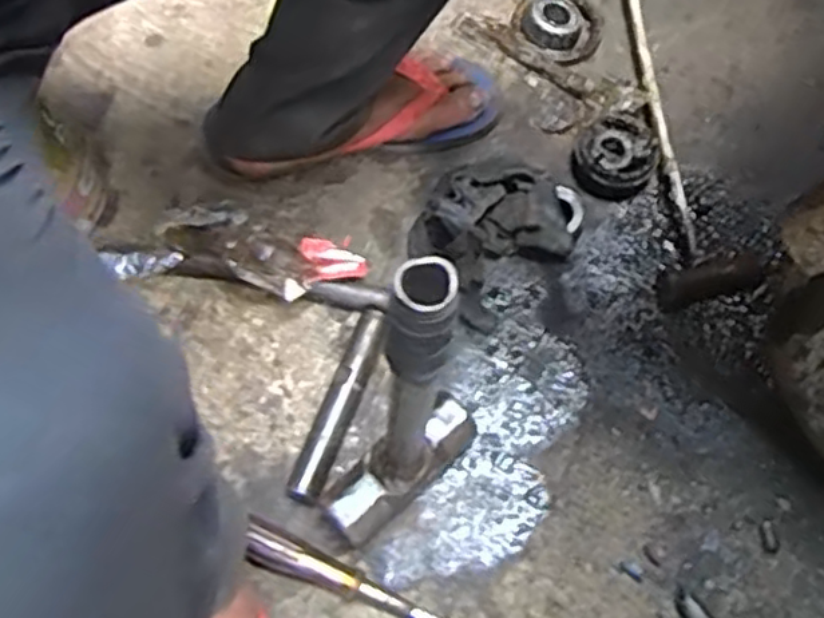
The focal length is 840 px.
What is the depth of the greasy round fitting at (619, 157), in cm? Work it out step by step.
Opposite edges: (618, 113), (618, 201)
Physical span ≈ 8.1 cm
Span in pixels = 201 - 113 = 88 px
Depth = focal length × physical span / span in pixels = 840 × 8.1 / 88 = 77.3 cm
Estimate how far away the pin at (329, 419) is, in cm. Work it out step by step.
Opposite edges: (380, 312), (297, 500)
Physical span ≈ 16.4 cm
Span in pixels = √((380 - 297)² + (500 - 312)²) = 206 px
Depth = focal length × physical span / span in pixels = 840 × 16.4 / 206 = 66.9 cm
